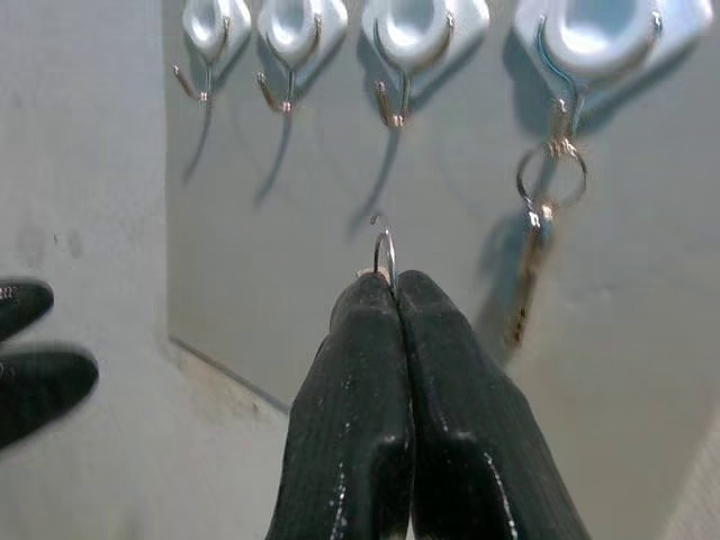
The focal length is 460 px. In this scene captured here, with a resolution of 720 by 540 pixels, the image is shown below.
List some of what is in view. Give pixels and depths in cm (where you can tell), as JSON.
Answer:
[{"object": "key ring", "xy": [383, 250]}, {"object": "hooks", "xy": [395, 119], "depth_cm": 18.0}]

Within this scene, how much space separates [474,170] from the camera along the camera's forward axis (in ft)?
0.535

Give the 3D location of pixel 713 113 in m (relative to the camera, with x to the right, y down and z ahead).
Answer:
(0.094, -0.040, 0.120)

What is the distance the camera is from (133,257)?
342 mm

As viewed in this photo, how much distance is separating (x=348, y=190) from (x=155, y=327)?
22.0 cm

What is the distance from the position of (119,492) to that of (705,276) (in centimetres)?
53.1

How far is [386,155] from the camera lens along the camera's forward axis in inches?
7.30

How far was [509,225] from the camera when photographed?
159 millimetres

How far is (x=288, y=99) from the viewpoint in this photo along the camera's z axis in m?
0.213

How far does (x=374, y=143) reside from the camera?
0.618 ft

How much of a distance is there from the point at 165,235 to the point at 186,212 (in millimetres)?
33

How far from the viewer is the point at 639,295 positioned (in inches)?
5.44

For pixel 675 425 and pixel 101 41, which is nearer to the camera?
pixel 675 425

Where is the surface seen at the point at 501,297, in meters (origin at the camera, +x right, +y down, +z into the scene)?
(0.051, 0.012, 0.165)

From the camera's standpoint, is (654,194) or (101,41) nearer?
(654,194)

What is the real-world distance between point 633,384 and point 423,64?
0.132 meters

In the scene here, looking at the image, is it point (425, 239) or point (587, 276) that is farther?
point (425, 239)

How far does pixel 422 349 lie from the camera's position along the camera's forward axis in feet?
0.225
